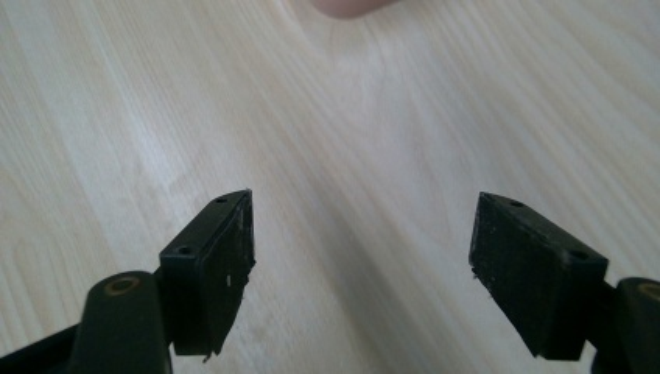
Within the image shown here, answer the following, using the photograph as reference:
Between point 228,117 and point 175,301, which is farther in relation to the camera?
point 228,117

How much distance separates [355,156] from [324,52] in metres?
0.054

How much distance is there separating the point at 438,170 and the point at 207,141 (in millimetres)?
107

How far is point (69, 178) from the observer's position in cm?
15.6

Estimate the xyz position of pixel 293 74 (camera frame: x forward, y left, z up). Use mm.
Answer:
(162, 17, 54)

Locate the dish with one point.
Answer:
(347,7)

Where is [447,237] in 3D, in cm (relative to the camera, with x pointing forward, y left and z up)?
(15.1, -5.3, -2.3)

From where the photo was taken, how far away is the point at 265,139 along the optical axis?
0.158 metres

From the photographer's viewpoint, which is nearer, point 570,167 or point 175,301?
point 175,301

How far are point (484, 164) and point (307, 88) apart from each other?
90 mm

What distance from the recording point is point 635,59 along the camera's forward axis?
0.524 ft

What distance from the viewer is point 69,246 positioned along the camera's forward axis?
5.98 inches

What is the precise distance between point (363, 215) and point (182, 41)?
12.2cm

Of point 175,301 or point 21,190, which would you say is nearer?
point 175,301

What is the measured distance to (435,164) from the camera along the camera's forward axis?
0.155 metres

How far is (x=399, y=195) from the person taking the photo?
0.153 meters

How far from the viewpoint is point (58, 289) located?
5.88 inches

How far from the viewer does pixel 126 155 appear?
15.7cm
